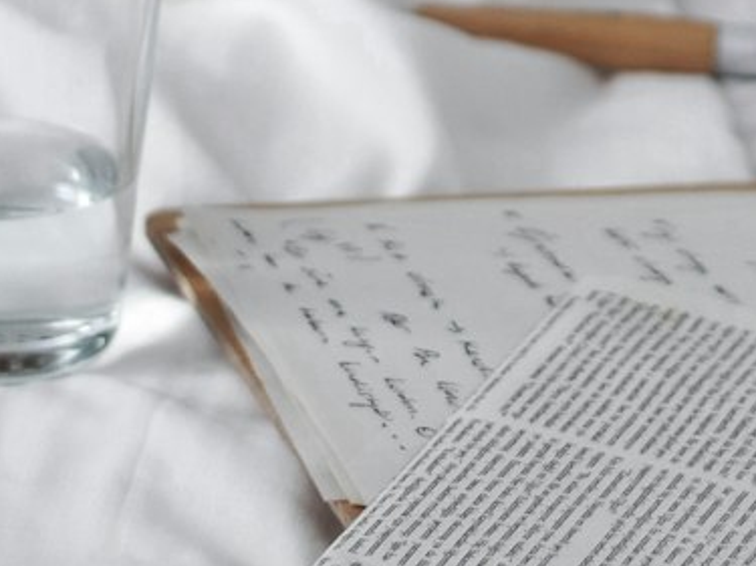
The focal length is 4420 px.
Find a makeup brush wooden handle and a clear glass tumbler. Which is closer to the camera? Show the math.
Makeup brush wooden handle: at (593, 35), depth ≈ 111.9 cm
Clear glass tumbler: at (1, 83), depth ≈ 96.1 cm
Comparison: 96.1 < 111.9
Closer to the camera: clear glass tumbler
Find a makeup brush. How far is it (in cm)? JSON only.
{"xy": [752, 47], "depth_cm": 111.0}
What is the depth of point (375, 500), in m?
0.891
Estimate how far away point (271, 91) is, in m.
1.083
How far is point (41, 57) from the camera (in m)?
0.961
